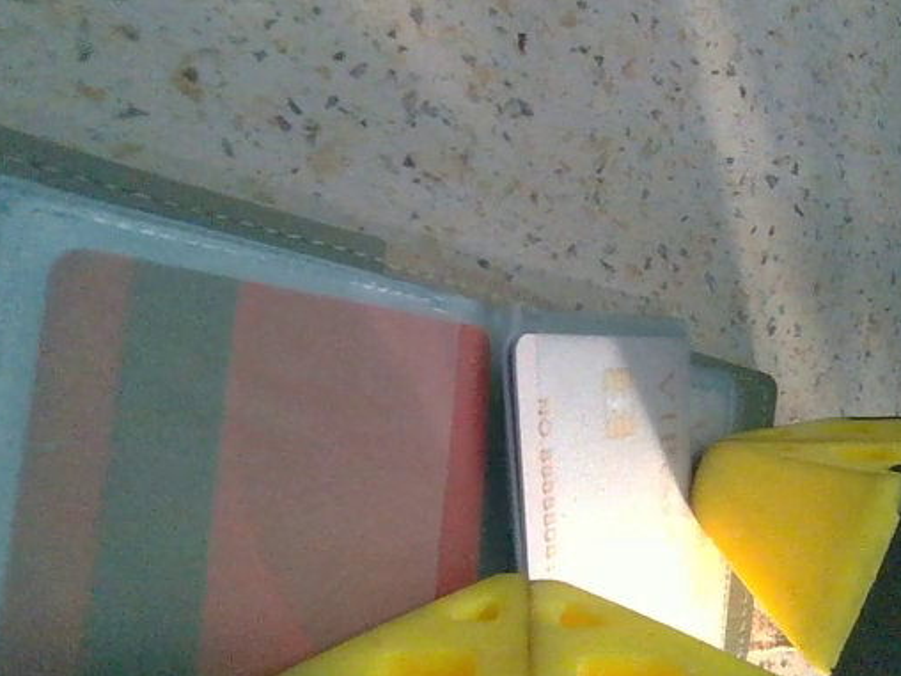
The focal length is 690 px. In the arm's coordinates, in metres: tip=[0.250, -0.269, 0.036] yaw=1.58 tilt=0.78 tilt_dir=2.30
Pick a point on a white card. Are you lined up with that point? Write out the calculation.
White card: pixel (600, 476)
Going straight down, the gripper lands at: (438, 574)
Offset right in the picture ~ 0.023 m
Offset up in the picture ~ 0.017 m
Picture right, in the arm's axes = (cos(yaw), sin(yaw)) = (cos(1.58), sin(1.58)) = (-0.009, 1.000)
Picture up, in the arm's axes = (-sin(yaw), cos(yaw)) = (-1.000, -0.009)
Move = offset right * picture right + offset up * picture up = 0.023 * (-0.009, 1.000) + 0.017 * (-1.000, -0.009) = (-0.017, 0.023) m
Goal = tip + move = (0.250, -0.269) + (-0.017, 0.023) = (0.233, -0.246) m
Distance to move = sqrt((-0.017)**2 + 0.023**2) = 0.029 m
Lined up (within 0.02 m)? 0.029 >= 0.02, so no
